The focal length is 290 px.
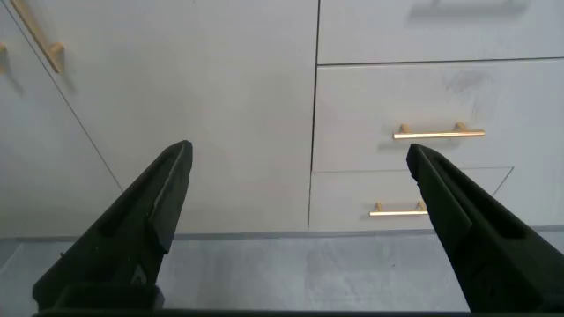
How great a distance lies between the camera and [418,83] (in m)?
0.45

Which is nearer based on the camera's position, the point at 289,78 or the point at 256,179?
the point at 289,78

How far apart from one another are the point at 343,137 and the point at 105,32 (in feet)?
1.34

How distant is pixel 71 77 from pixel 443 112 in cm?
60.7

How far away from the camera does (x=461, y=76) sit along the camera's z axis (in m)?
0.43

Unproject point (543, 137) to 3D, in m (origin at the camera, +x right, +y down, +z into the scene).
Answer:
(0.488, -0.037, 0.532)

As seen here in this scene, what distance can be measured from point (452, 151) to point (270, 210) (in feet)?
1.38

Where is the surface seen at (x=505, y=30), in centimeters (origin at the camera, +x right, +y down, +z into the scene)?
(29.8, -17.0, 38.0)

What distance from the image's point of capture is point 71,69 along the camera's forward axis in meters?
0.44

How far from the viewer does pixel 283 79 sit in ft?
1.49

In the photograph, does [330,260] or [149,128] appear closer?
[149,128]

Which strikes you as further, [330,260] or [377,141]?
[330,260]

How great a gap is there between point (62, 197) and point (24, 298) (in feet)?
0.97

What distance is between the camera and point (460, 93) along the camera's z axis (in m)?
0.46

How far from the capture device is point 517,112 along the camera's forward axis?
482 mm

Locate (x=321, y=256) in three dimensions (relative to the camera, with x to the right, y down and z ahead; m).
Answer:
(0.108, 0.264, 0.770)

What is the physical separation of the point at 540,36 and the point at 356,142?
29.3cm

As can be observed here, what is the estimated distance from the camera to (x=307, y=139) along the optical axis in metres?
0.54

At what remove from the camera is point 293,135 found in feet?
1.76

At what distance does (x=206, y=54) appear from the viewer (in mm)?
423

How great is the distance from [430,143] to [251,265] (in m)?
0.52
